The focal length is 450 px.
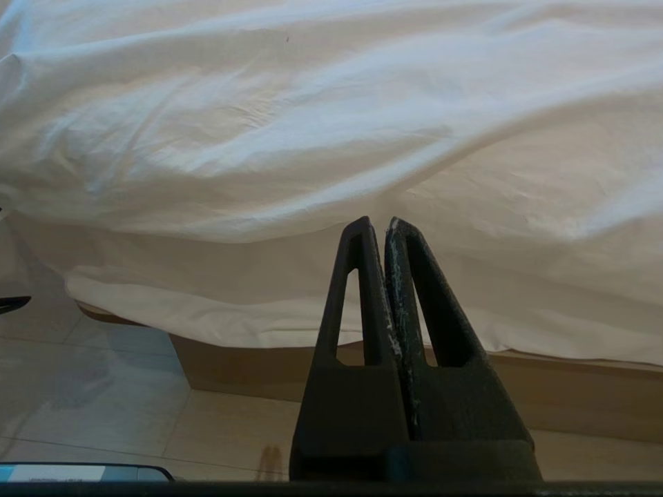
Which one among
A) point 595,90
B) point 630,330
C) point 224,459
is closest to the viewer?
point 595,90

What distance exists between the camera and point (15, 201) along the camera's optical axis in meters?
0.452

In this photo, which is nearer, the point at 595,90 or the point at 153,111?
the point at 595,90

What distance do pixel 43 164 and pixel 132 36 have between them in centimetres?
13.8

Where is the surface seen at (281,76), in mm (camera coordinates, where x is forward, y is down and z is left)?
(377, -146, 42)

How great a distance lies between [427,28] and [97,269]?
1.526ft

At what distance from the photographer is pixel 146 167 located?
0.377 meters

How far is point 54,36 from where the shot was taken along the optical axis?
391 mm

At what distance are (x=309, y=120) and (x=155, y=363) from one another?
682 mm

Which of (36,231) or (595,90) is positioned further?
(36,231)

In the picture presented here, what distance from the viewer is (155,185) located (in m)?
0.384

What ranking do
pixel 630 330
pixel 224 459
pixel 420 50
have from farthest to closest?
pixel 224 459 → pixel 630 330 → pixel 420 50

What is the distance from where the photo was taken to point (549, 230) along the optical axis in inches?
13.04

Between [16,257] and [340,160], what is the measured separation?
49.9 centimetres

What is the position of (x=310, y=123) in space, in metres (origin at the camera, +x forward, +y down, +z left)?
(0.357, -0.100, 0.017)

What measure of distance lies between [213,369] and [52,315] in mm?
451

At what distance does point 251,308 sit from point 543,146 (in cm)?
35.8

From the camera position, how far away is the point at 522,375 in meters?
0.589

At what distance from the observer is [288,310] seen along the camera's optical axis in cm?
52.3

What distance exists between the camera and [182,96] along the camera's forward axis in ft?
1.227

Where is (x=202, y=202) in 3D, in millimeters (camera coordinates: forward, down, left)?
(387, -40, 111)

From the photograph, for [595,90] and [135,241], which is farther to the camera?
[135,241]

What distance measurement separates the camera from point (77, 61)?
380mm
